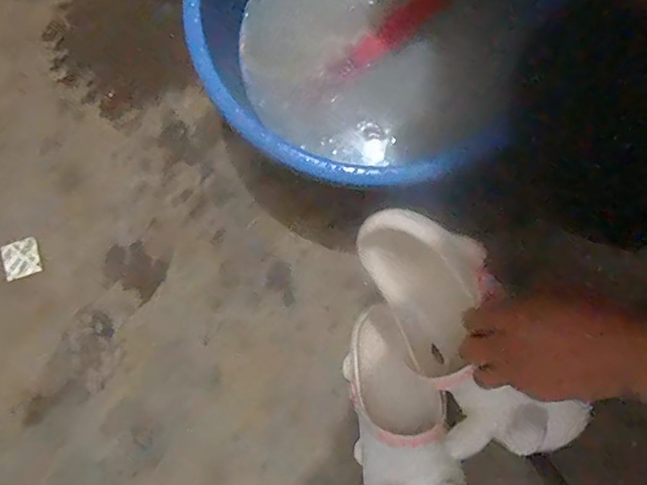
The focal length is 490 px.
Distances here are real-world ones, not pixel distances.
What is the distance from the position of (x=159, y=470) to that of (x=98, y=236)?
27.3 centimetres

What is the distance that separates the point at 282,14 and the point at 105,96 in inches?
9.59

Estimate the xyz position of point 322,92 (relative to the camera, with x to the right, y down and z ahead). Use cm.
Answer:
(0.0, -17.1, 55.0)

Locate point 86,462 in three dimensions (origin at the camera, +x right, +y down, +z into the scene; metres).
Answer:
(-0.251, 0.234, 0.530)

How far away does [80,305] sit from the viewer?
569 mm

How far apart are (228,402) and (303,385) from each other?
0.275 feet

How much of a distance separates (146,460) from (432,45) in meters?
0.544

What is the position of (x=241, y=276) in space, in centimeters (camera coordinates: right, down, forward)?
(-9.4, 3.9, 56.3)

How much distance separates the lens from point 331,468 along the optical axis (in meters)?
0.529

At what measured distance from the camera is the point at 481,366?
1.104 ft

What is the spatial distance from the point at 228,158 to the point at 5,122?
0.277 metres

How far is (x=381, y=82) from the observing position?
54.1cm

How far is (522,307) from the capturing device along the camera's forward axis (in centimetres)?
33.8

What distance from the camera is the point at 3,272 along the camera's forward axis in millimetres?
579

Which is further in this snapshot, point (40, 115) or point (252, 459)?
point (40, 115)

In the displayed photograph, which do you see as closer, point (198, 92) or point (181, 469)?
point (181, 469)

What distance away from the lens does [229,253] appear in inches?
22.37

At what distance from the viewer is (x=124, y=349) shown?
0.554 metres

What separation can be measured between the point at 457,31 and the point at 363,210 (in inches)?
8.67

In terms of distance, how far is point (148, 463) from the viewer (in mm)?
526

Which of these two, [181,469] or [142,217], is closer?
[181,469]
